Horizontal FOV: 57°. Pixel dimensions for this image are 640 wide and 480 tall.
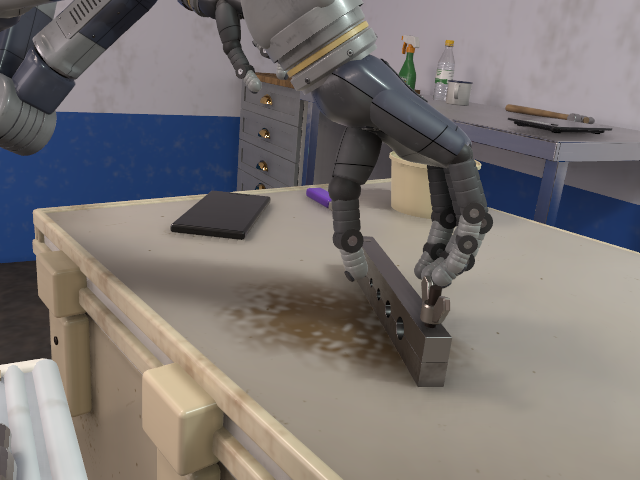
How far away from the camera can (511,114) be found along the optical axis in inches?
74.39

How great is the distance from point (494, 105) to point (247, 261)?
75.22 inches

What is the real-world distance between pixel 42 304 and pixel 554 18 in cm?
210.5

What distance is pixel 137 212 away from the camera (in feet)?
2.053

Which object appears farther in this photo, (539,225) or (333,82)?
(539,225)

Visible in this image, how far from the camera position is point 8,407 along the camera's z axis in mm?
192

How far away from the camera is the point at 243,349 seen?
0.366 meters

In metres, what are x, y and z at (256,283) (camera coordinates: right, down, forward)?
(-0.050, 0.034, 0.469)

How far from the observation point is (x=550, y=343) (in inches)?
16.25

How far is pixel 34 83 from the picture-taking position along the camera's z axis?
2.562 feet

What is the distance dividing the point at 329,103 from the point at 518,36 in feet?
6.465

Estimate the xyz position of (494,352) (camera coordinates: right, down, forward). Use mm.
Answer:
(115, 74, 392)

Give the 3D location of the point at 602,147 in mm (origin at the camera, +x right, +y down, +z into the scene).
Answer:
(643, -211, 1353)

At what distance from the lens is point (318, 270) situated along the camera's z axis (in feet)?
1.670

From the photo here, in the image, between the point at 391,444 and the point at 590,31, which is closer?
the point at 391,444

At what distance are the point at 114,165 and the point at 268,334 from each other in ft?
8.388

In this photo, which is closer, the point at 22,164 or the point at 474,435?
the point at 474,435

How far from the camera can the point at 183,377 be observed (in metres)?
0.352

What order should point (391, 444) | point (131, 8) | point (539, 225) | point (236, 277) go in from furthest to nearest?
point (131, 8) → point (539, 225) → point (236, 277) → point (391, 444)

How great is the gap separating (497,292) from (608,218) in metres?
1.541

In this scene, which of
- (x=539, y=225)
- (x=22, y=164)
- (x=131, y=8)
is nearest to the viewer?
(x=539, y=225)

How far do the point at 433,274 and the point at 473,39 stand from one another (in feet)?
6.903

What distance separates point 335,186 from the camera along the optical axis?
0.396 metres
